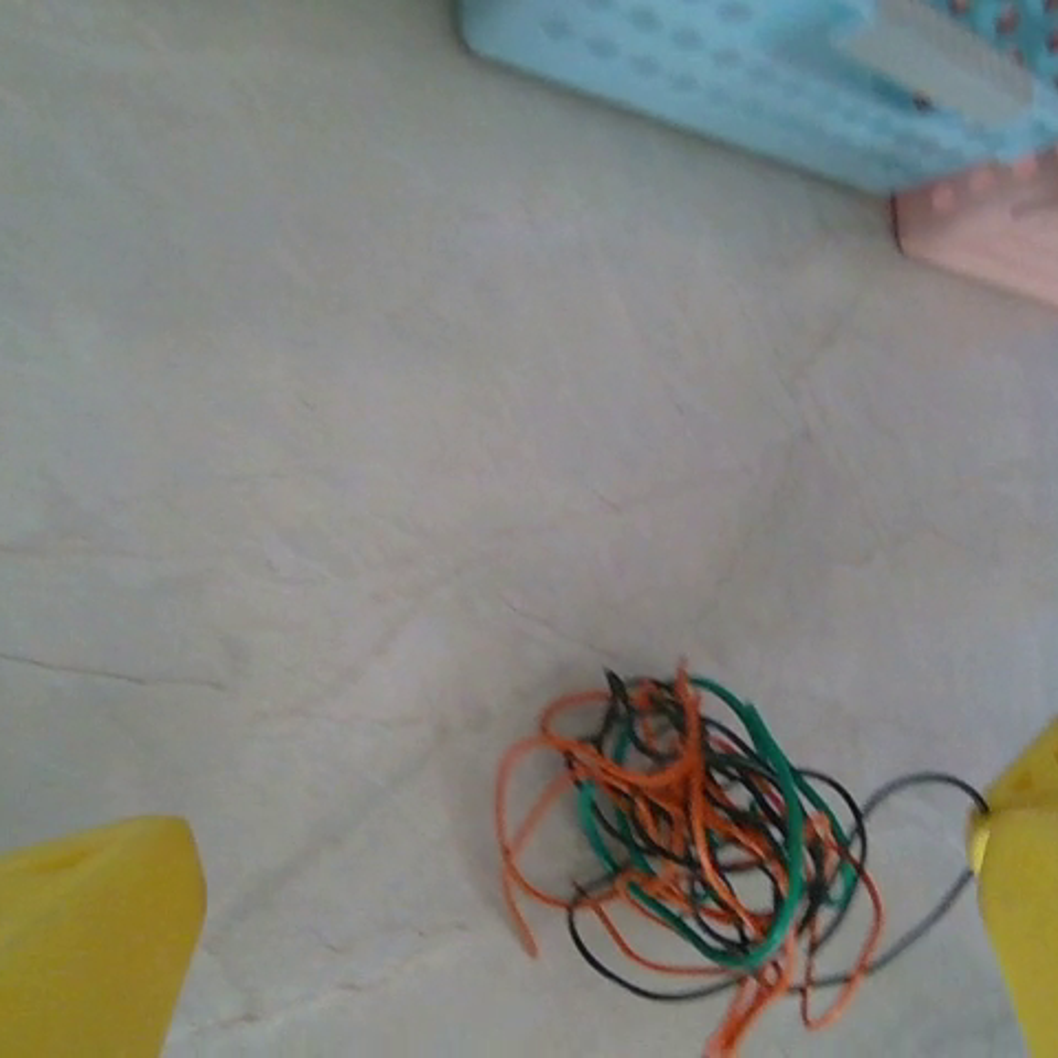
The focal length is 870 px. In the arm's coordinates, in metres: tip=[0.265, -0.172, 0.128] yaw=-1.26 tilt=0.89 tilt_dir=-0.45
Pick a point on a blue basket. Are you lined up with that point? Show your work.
Blue basket: pixel (794, 82)
Where the gripper would land, going straight down: (236, 764)
Error right in the image ~ 0.122 m
Error up in the image ~ 0.177 m
Image right, in the arm's axes = (cos(yaw), sin(yaw)) = (cos(-1.26), sin(-1.26)) = (0.306, -0.952)
Image up, in the arm's axes = (-sin(yaw), cos(yaw)) = (0.952, 0.306)
Move = error right * image right + error up * image up = 0.122 * (0.306, -0.952) + 0.177 * (0.952, 0.306) = (0.206, -0.062) m
Target = tip + move = (0.265, -0.172) + (0.206, -0.062) = (0.471, -0.234) m
Length of the move = sqrt(0.206**2 + (-0.062)**2) = 0.215 m
Lined up (within 0.02 m)? 0.215 >= 0.02, so no
